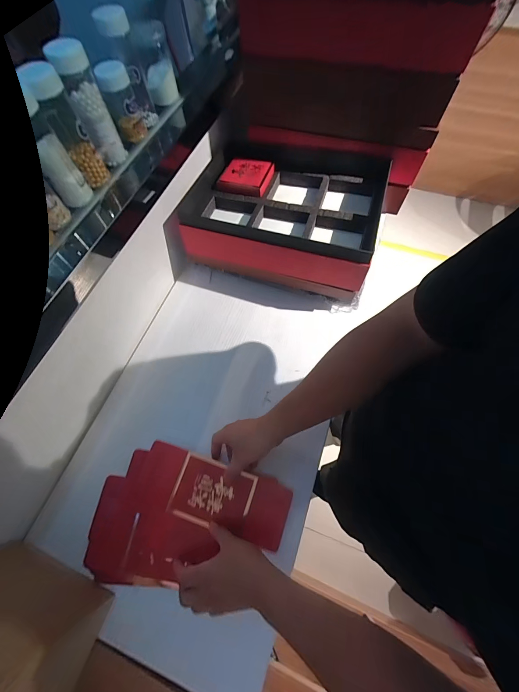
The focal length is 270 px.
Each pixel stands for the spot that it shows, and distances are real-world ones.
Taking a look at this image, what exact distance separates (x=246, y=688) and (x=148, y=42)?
92.6cm

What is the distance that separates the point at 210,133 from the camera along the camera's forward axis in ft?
1.850

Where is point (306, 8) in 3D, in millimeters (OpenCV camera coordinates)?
(63, -453, 366)

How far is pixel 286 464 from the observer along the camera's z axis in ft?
1.564

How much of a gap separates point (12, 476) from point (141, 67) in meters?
0.646

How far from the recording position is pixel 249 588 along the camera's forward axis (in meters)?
0.319

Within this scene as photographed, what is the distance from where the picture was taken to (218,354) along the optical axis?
0.536 meters

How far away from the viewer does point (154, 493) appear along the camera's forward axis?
42.8 cm

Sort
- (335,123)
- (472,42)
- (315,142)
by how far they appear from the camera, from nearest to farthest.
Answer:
(472,42)
(315,142)
(335,123)

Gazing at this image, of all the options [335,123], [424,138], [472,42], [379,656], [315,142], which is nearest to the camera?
[379,656]

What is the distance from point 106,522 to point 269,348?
0.388 meters

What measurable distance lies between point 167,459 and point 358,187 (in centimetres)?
64.4

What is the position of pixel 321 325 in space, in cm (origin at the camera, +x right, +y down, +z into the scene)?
(12.8, -4.2, 56.1)

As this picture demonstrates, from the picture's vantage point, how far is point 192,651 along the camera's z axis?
37.1cm

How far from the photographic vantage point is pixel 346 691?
241 mm

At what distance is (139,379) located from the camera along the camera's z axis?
1.670ft

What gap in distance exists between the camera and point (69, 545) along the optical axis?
404 millimetres

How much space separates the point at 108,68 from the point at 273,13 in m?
0.257

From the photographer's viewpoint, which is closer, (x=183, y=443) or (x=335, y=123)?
(x=183, y=443)

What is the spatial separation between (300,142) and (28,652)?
0.817 meters

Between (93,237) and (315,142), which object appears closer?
(93,237)

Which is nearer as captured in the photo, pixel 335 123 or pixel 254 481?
pixel 254 481

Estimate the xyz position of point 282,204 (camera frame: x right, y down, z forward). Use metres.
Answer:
(0.046, -0.284, 0.547)
